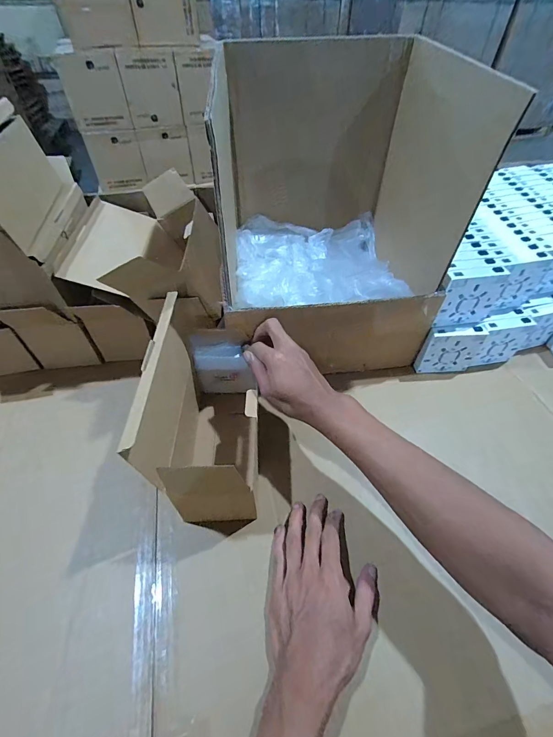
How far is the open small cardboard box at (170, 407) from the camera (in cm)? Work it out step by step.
Edge pixels: (183, 300), (183, 520)
Real size: about 27.0 cm
Size in pixels = 520 - 300 = 220 px
Focal length: about 340 px
Depth = focal length * real size / size in pixels = 340 * 27.0 / 220 = 41.7 cm
